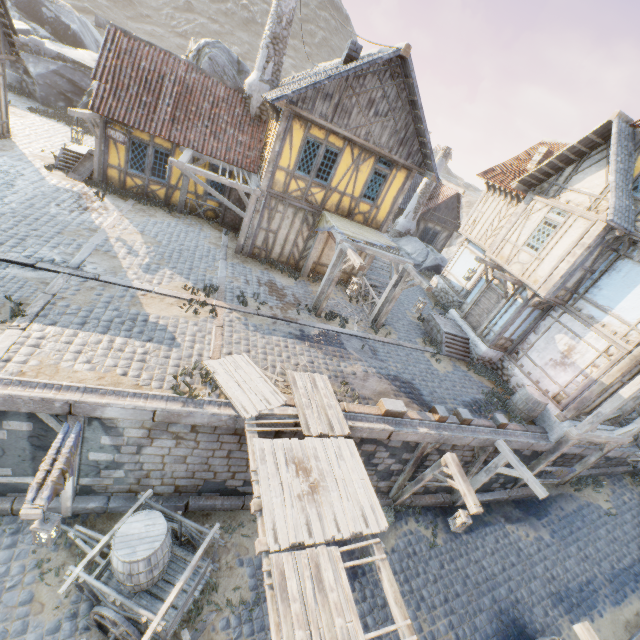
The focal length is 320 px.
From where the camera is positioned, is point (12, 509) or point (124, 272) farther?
point (124, 272)

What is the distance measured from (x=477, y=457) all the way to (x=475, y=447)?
595 millimetres

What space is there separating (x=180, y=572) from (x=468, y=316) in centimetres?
1454

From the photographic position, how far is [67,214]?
11234mm

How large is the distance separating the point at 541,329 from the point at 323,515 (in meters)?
11.9

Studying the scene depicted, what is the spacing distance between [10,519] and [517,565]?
1433cm

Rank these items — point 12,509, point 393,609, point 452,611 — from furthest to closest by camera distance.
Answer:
point 452,611 → point 12,509 → point 393,609

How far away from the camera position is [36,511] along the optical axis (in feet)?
15.8

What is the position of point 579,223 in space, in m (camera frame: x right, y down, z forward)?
(9.36, -3.48, 11.55)

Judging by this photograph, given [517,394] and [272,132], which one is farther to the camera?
[272,132]

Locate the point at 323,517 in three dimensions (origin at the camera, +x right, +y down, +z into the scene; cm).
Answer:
(6, 364, 589)

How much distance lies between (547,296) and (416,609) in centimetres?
1114

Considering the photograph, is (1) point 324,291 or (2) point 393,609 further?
(1) point 324,291

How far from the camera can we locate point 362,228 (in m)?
13.5

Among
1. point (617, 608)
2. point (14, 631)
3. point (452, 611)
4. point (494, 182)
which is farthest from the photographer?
point (494, 182)

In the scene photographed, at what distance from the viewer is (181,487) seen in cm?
804

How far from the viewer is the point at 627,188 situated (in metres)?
10.6

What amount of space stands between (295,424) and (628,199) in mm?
12787

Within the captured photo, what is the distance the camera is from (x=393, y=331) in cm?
1398

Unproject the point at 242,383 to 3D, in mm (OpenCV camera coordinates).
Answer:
(-1895, 1553, 7824)

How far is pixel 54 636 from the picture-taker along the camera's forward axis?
19.1ft

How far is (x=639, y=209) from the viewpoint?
10.4 meters

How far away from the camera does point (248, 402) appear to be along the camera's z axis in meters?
7.41
